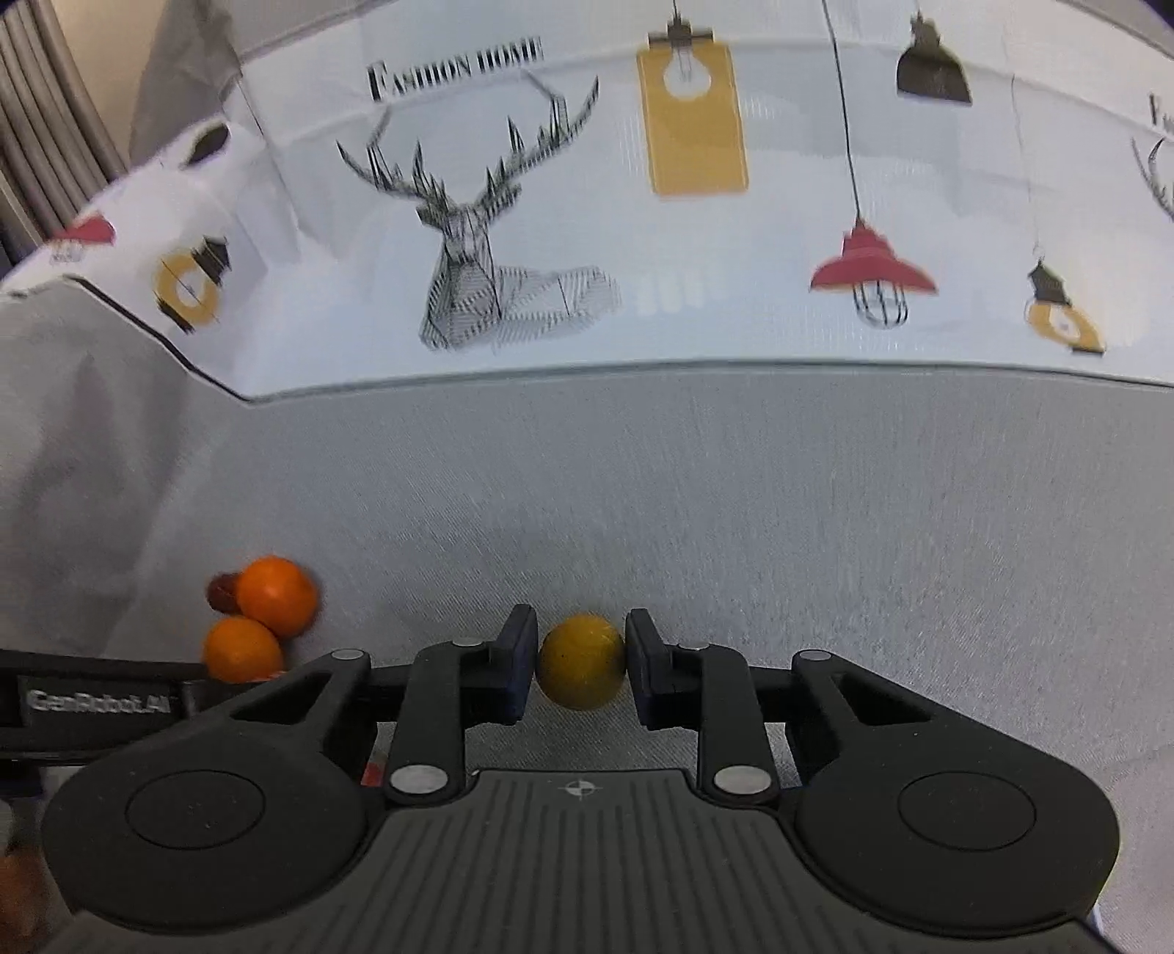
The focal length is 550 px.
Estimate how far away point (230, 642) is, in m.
0.178
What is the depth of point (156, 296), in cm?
26.3
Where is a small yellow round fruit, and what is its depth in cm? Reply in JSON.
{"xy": [582, 672], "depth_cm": 12.4}
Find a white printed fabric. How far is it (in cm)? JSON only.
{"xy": [661, 241], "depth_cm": 30.6}
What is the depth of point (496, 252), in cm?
33.2
